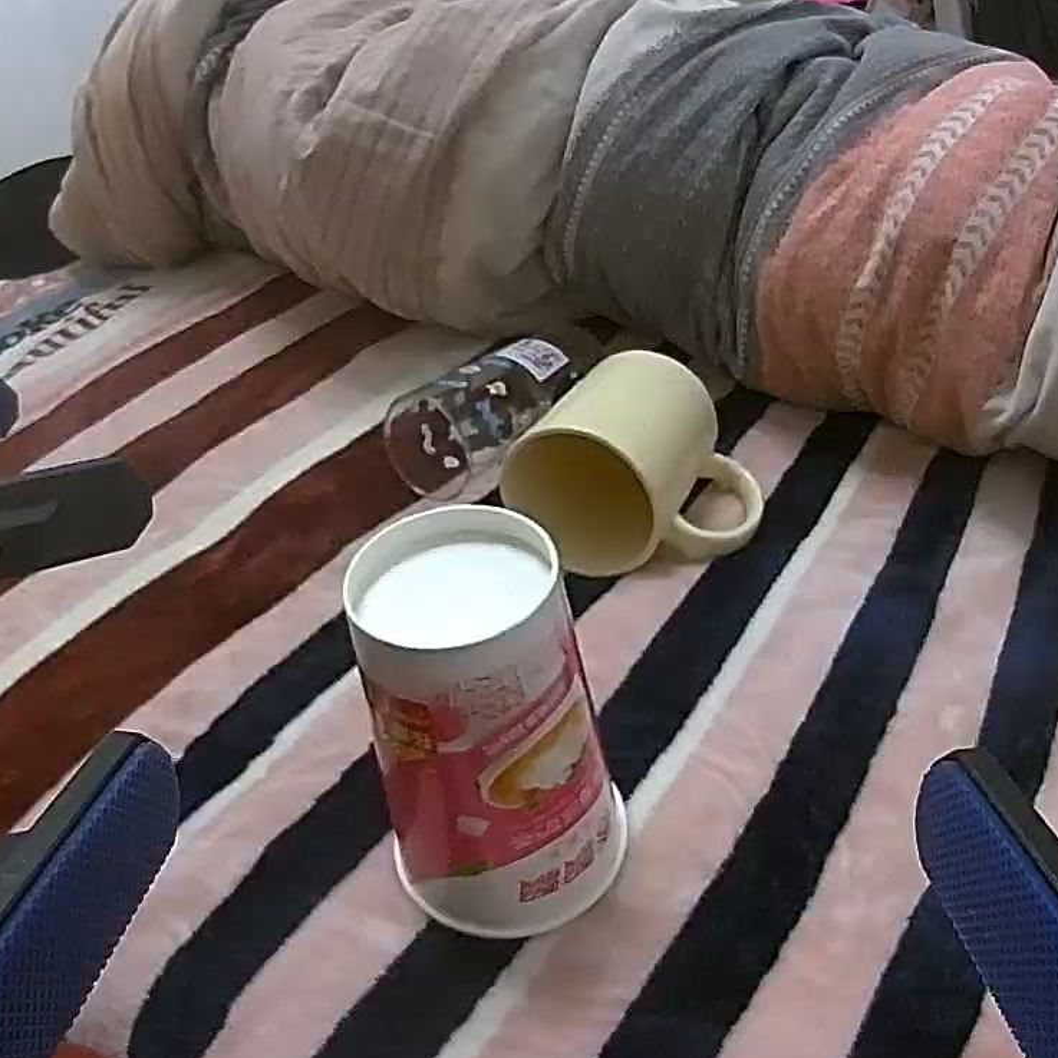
width of the cup - 59 millimeters.
